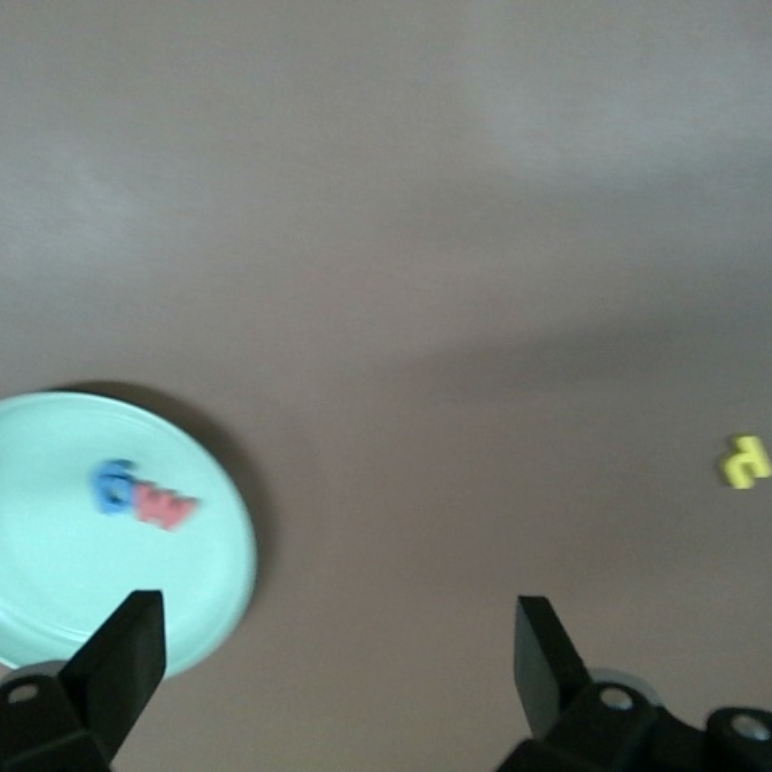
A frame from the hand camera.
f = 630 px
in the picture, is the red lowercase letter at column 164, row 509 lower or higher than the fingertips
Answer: The red lowercase letter at column 164, row 509 is higher in the picture.
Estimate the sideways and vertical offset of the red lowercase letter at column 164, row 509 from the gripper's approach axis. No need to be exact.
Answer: In the end effector's frame, pointing the fingers straight at the red lowercase letter at column 164, row 509 calls for a shift of 12 centimeters to the left and 3 centimeters down.
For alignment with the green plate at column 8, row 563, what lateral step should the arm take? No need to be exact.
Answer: The lateral move that lines the hand up with the green plate at column 8, row 563 is 23 centimeters to the left.
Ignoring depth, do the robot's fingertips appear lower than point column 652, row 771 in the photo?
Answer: No.
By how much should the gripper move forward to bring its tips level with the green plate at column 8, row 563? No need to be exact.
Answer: The approach depth from the fingertips to the green plate at column 8, row 563 is about 23 centimeters.
